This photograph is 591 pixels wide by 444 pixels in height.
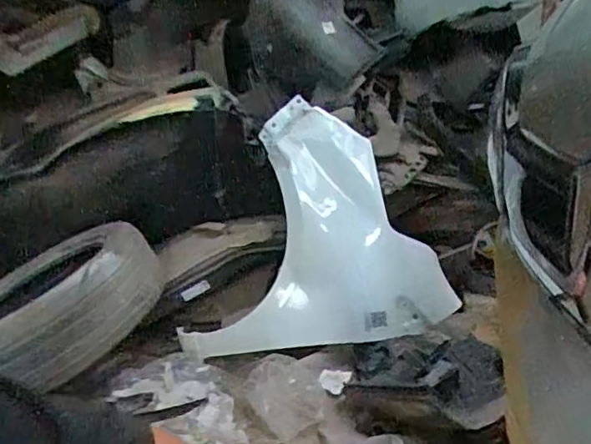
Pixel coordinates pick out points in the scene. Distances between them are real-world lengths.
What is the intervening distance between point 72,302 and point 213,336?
0.457 metres

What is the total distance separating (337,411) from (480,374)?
361 mm

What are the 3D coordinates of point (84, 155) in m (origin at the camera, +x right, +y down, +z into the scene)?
(-0.761, -0.239, 2.005)

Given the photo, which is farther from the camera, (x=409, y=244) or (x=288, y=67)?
(x=288, y=67)

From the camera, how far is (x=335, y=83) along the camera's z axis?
258.4 centimetres

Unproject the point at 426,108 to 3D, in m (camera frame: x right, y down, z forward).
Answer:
(0.529, -0.455, 2.235)

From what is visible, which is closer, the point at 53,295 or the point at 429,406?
the point at 429,406

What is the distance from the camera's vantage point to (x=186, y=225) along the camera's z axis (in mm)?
2133

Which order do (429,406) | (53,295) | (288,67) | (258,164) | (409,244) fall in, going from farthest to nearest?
1. (288,67)
2. (258,164)
3. (409,244)
4. (53,295)
5. (429,406)

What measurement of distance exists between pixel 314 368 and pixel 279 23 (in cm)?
122.4

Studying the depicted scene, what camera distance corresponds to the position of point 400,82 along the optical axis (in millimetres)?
2220

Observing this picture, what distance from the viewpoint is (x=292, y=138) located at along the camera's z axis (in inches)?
66.45

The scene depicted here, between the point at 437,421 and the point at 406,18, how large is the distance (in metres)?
1.316

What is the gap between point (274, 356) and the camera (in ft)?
5.450

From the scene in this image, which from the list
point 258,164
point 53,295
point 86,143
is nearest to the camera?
point 53,295

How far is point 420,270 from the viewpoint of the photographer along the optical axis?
164.3 cm

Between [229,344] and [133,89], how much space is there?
1.350 metres

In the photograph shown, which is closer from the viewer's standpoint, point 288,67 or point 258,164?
point 258,164

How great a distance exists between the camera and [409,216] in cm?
230.6

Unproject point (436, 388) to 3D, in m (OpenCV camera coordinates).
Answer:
(0.313, 0.370, 1.236)

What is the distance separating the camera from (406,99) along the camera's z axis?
7.231 feet

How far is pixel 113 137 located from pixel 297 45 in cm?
82.0

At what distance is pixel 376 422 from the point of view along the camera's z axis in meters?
1.275
